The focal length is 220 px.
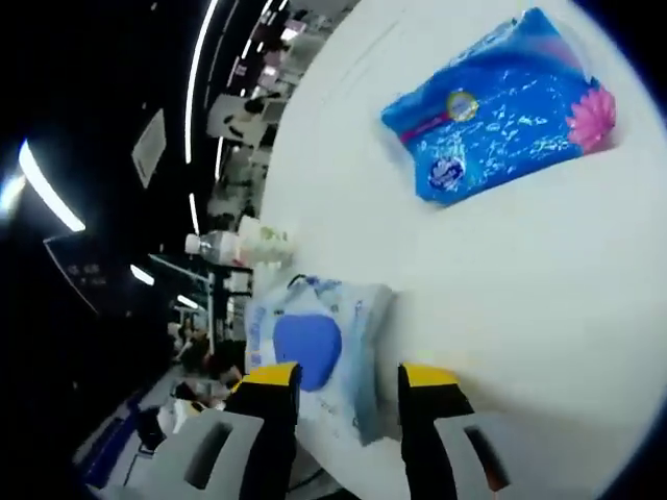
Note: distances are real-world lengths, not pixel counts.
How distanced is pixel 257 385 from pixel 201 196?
4944 mm

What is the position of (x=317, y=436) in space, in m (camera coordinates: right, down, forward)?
(-0.032, 0.214, 0.200)

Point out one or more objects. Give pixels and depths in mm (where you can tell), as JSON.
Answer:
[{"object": "pink flower", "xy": [592, 119]}, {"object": "wipes pack", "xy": [313, 349], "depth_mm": 161}]

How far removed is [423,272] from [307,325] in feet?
0.345

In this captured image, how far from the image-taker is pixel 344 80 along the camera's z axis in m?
0.271

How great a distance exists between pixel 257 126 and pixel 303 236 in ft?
10.392

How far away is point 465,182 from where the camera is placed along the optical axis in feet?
0.315

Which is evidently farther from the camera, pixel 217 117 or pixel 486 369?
pixel 217 117

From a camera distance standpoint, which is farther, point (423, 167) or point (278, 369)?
point (423, 167)

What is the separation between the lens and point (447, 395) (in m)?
0.068

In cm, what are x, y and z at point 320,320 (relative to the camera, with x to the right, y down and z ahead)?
(-1.9, 4.8, 16.7)

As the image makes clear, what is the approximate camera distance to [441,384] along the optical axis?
76 millimetres

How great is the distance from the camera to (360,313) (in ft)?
0.450

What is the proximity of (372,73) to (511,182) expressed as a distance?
0.232 metres

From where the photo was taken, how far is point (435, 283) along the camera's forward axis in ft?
0.365

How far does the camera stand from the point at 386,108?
104 mm

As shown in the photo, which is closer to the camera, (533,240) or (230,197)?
(533,240)

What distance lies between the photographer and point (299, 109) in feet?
1.750
